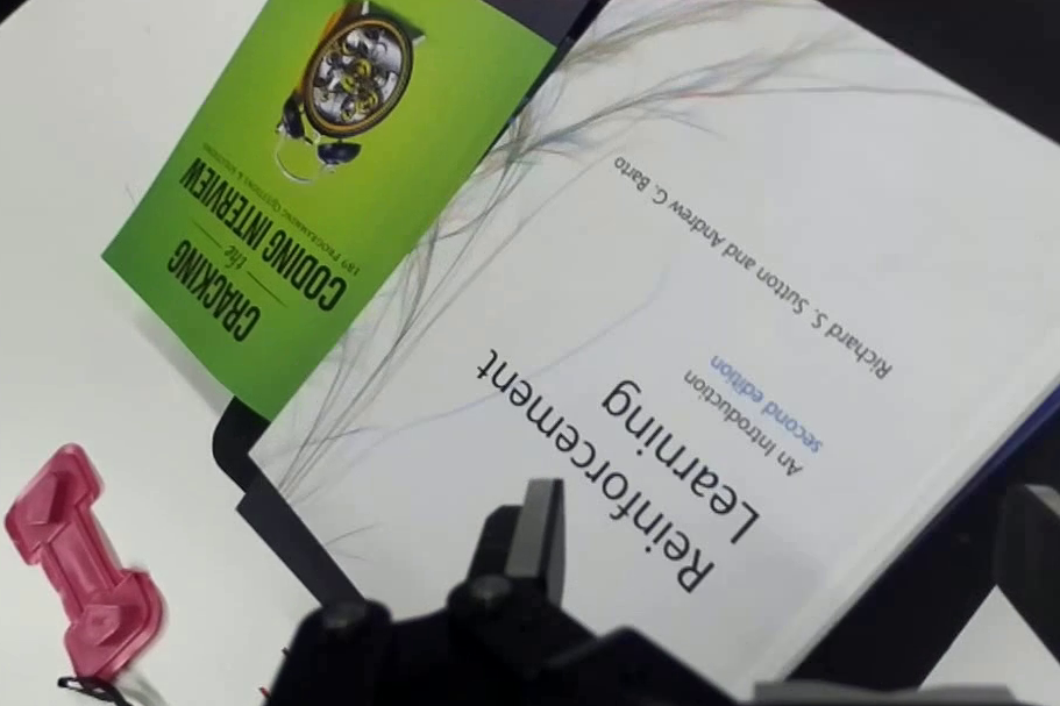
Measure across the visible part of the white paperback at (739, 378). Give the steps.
Physical size ≈ 18.3 cm
Edges: (479, 169), (922, 525)
Apparent size = √((922 − 479)² + (525 − 169)²) = 568 px
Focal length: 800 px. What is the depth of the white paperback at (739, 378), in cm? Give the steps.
Distance from the camera = focal length × physical size ÷ apparent size = 800 × 18.3 ÷ 568 = 25.8 cm
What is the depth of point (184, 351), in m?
0.486
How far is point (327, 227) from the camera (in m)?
0.390
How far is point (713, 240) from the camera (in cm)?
24.4
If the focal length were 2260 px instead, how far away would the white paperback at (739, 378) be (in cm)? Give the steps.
Distance from the camera = focal length × physical size ÷ apparent size = 2260 × 18.3 ÷ 568 = 72.8 cm
